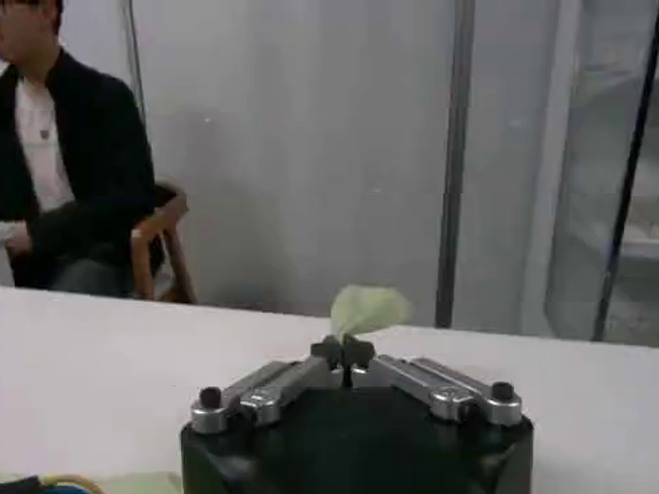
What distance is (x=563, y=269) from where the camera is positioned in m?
1.21

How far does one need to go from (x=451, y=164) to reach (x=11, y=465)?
5.099ft

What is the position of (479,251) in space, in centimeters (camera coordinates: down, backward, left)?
(1.8, -168.4, -57.1)

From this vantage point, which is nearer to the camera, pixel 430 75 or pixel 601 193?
pixel 601 193

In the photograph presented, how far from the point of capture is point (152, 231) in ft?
3.97

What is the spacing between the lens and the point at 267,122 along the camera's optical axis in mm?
1740

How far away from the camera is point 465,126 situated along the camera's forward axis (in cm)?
158.4

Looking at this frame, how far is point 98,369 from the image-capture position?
386 mm

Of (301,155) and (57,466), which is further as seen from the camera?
(301,155)

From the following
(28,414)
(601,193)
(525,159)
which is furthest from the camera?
(525,159)

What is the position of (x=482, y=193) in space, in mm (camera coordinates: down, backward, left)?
(-194, -1627, -561)

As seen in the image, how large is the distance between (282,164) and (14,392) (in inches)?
58.42

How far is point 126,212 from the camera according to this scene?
1134 millimetres

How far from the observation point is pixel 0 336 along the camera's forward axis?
44.7 cm

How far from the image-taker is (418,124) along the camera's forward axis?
5.318 feet

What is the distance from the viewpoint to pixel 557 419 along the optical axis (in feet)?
1.04

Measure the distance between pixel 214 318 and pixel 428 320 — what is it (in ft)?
4.74

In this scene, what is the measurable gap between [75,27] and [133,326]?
1.85m

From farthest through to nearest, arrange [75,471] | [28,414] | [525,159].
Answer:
1. [525,159]
2. [28,414]
3. [75,471]

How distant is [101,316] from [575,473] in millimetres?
463

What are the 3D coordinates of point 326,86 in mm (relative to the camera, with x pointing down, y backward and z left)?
(-594, -1659, 10)

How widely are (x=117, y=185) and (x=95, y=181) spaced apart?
0.163 ft
